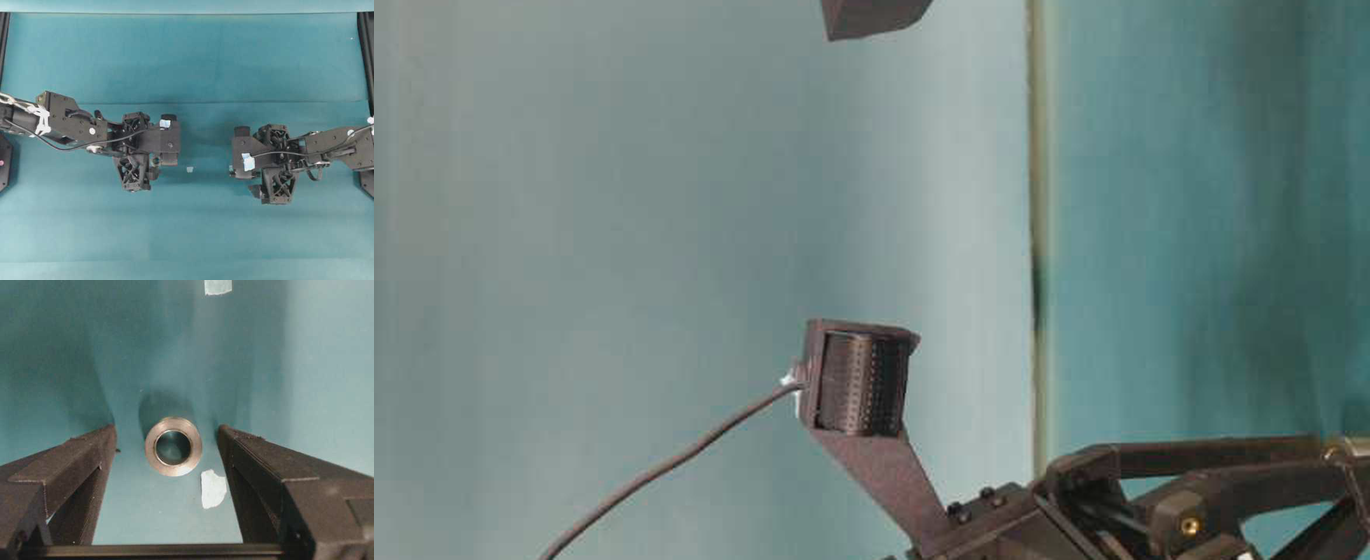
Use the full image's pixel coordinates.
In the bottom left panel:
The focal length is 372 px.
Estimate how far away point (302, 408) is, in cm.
16.1
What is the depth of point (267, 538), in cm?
11.2
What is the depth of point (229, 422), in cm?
16.1
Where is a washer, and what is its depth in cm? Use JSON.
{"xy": [173, 446], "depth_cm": 16.0}
